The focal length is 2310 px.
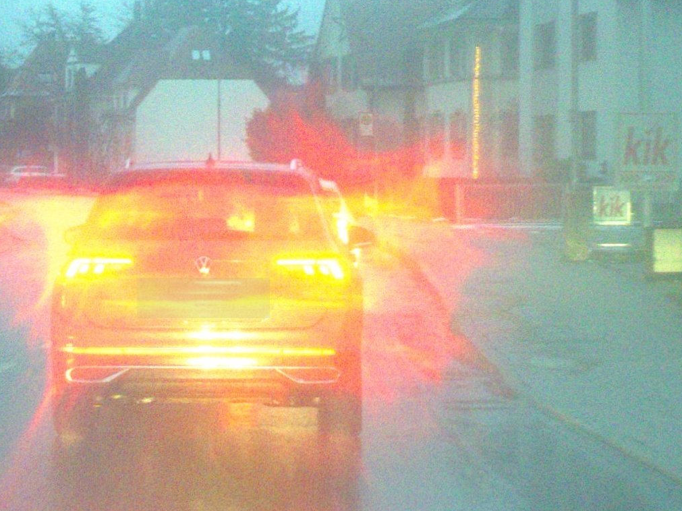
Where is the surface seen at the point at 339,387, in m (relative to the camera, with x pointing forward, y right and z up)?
(12.53, -0.01, -0.71)

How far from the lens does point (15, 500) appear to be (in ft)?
40.2

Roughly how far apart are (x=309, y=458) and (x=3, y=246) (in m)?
2.00

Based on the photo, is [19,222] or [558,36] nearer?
[19,222]

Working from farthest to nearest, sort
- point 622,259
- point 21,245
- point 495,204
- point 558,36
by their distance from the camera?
point 558,36
point 495,204
point 622,259
point 21,245

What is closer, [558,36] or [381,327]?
[381,327]

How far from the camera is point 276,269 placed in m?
12.5

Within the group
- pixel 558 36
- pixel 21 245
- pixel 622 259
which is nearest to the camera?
pixel 21 245

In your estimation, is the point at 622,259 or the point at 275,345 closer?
the point at 275,345

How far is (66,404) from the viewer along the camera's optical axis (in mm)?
12494

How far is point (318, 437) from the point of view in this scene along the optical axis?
1256cm

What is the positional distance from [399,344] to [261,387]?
79 centimetres

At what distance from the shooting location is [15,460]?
12330 millimetres

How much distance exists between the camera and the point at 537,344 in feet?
65.3

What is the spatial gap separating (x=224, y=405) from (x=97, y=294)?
0.92 meters

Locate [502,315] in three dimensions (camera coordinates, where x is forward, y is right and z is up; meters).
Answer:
(23.25, 1.62, -0.59)

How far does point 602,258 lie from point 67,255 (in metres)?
24.7

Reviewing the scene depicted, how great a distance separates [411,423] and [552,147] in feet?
197

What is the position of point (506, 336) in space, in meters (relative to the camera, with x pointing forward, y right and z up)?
(20.17, 1.45, -0.70)

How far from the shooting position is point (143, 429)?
1246 centimetres

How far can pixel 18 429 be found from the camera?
12.7 metres

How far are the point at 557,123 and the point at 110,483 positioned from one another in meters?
60.0

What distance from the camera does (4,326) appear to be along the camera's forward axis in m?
12.6
